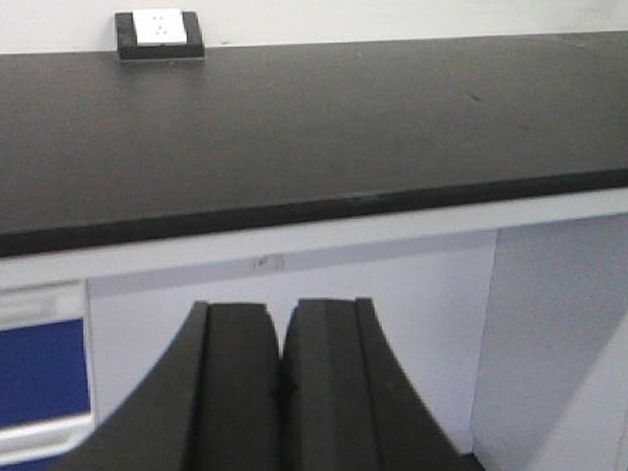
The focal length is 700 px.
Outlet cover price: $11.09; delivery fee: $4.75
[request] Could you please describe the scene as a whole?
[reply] A broad black benchtop with a pale edge extends across the view, with a white outlet box in a black surround at its rear left. Beneath it are pale panels and, at the lower left, a blue panel in a light frame. Two dark gripper fingers rise from the bottom of the image in the foreground.
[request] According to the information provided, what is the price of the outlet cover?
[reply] $11.09
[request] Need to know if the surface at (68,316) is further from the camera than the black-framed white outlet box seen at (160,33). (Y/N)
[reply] N.
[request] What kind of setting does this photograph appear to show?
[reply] It appears to show an indoor workspace, such as a laboratory, with a built-in bench against a pale wall.
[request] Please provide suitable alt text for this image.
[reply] Dark gripper fingers in front of a bench with an empty black top and a pale base.
